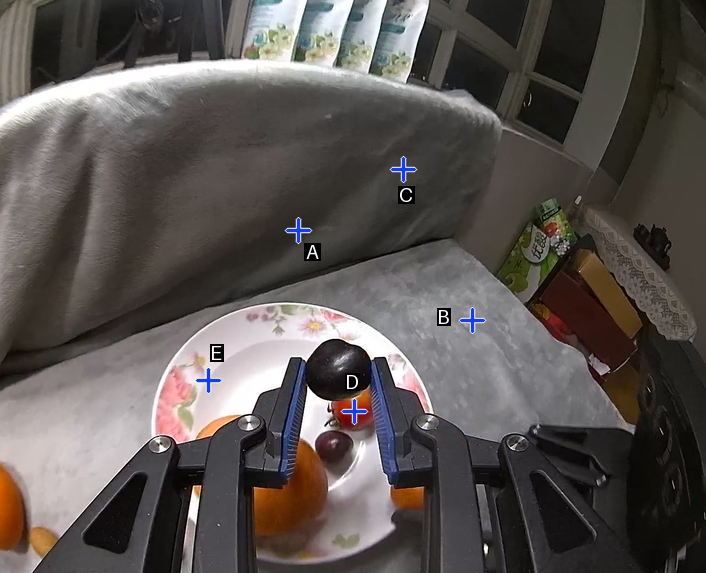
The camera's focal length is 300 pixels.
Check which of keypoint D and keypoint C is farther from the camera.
keypoint C
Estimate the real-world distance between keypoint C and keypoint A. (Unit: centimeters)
12.0 centimeters
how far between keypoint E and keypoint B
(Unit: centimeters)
26.1 centimeters
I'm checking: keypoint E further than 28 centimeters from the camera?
nope
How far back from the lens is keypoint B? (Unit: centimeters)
30.3 centimeters
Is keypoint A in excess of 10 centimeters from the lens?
yep
